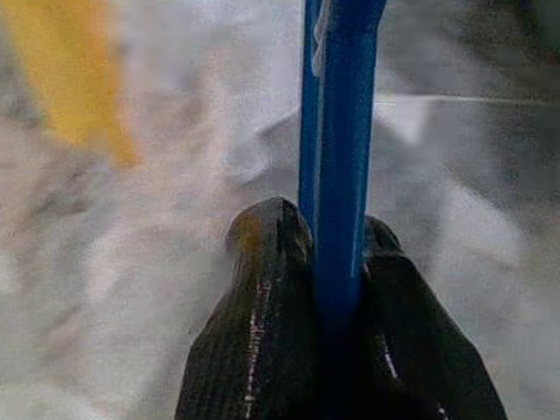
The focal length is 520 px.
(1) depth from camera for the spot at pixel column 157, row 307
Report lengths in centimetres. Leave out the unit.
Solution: 76.5
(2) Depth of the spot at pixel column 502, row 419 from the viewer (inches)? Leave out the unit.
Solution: 2.3
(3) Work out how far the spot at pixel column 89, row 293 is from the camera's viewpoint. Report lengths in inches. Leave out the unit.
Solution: 30.6
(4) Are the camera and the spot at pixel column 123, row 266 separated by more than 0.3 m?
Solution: Yes
